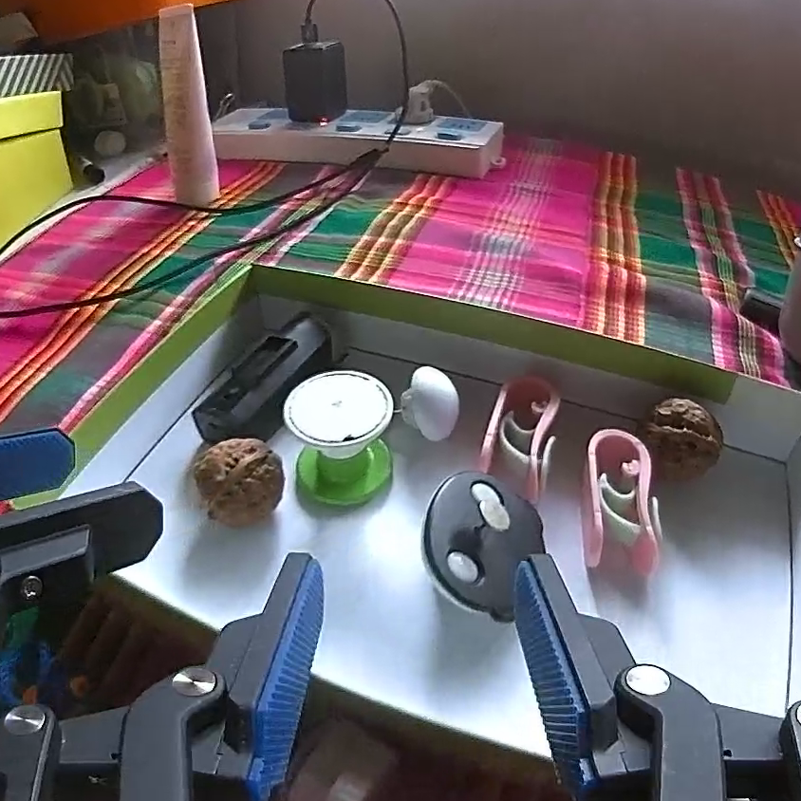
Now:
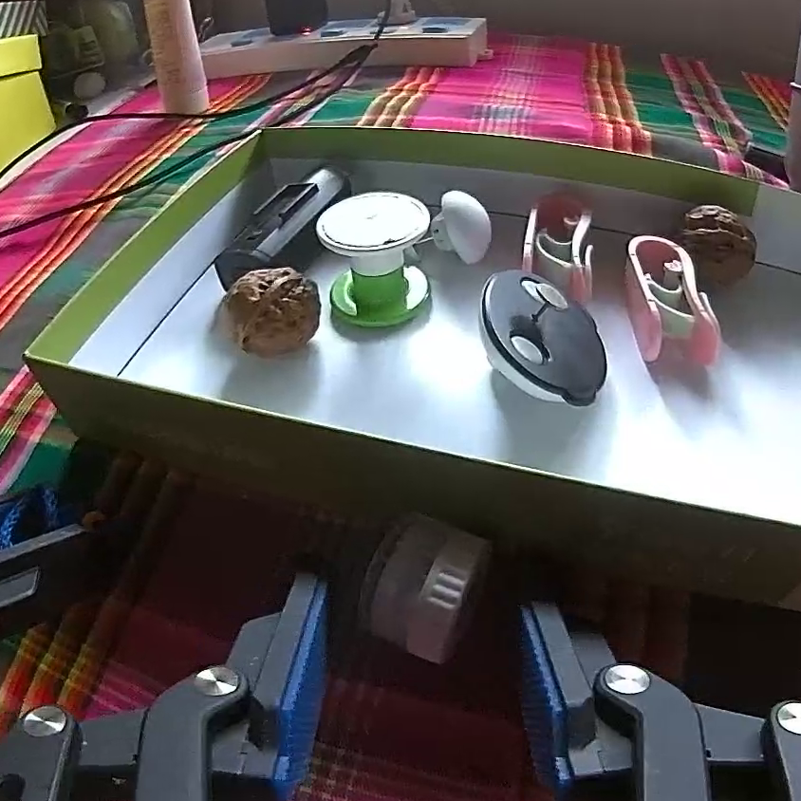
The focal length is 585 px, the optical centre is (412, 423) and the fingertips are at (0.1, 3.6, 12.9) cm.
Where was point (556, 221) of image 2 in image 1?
[524, 405]
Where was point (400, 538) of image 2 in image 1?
[317, 744]
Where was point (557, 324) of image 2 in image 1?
[498, 538]
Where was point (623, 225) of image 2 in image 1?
[595, 402]
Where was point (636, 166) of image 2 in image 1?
[614, 349]
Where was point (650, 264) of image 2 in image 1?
[608, 463]
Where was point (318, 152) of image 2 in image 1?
[305, 296]
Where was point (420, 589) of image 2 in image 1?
[327, 794]
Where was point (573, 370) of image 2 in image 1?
[503, 590]
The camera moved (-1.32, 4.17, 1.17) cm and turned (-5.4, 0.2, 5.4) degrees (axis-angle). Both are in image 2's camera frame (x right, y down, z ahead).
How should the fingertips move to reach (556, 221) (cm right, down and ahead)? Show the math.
Same point in image 1: (524, 405)
Lens distortion: too large to triangulate
Depth ≈ 19.1 cm
Right of the camera ≈ 5.0 cm
Down from the camera ≈ -7.0 cm
Offset = (right, down, depth) − fingertips = (5.0, -7.0, 19.1) − (0.1, 3.6, 12.9) = (4.9, -10.6, 6.2) cm
Between the fingers? no
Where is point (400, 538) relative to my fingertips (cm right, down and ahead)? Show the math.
Same point in image 1: (317, 744)
Lens distortion: too large to triangulate
Depth ≈ 11.4 cm
Right of the camera = (x − centre x) × depth / focal length = (400 − 412) × 11.4 / 585 = -0.2 cm
Down from the camera = (y − centre y) × depth / focal length = (538 − 423) × 11.4 / 585 = 2.2 cm
Offset = (right, down, depth) − fingertips = (-0.2, 2.2, 11.4) − (0.1, 3.6, 12.9) = (-0.3, -1.4, -1.5) cm
Between the fingers? maybe
